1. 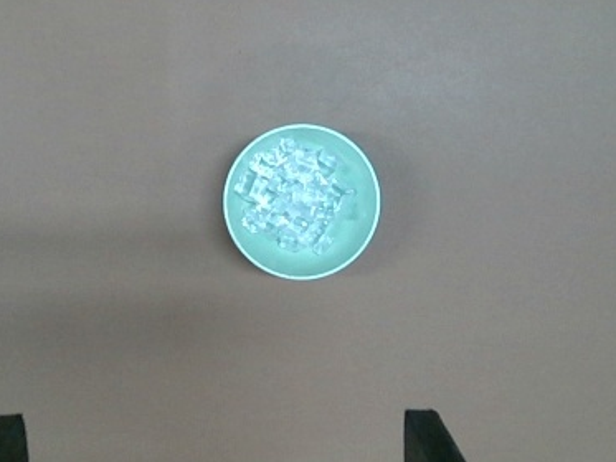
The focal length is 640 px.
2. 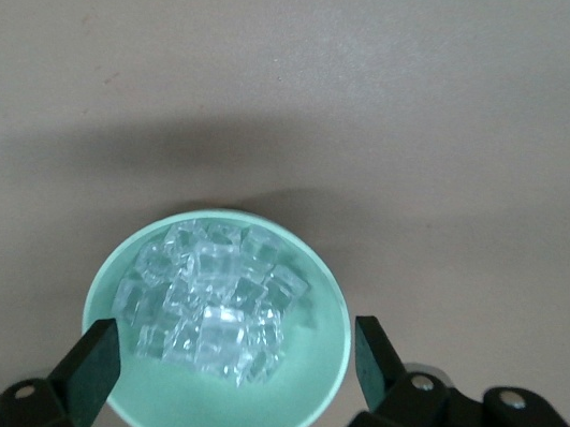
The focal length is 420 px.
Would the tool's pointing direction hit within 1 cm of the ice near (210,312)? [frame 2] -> No.
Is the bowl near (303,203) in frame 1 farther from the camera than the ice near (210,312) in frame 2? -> Yes.
